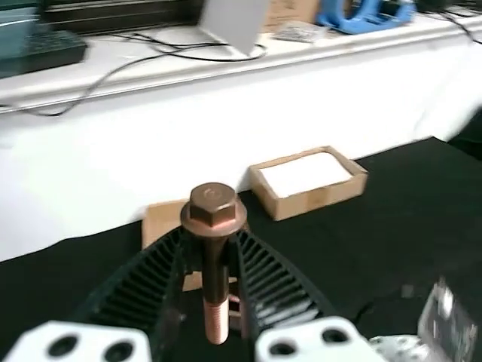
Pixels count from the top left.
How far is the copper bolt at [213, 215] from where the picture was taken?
roughly 10.9 cm
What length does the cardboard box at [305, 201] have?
roughly 18.9 cm
